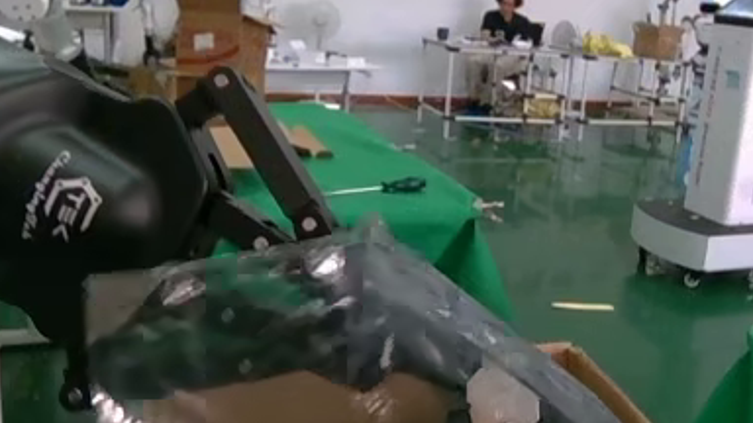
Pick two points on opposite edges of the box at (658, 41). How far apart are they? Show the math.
Physical size: about 36.5 cm
Edge pixels: (634, 38), (681, 44)
Apparent size = sqrt((681 - 634)^2 + (44 - 38)^2) = 47 px
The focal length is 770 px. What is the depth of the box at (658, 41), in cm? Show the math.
Distance from the camera = focal length * physical size / apparent size = 770 * 36.5 / 47 = 598.0 cm
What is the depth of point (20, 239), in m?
0.220
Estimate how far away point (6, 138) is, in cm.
22.0
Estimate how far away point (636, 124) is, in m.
6.481
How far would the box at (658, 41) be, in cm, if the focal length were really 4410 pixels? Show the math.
Distance from the camera = focal length * physical size / apparent size = 4410 * 36.5 / 47 = 3424.8 cm
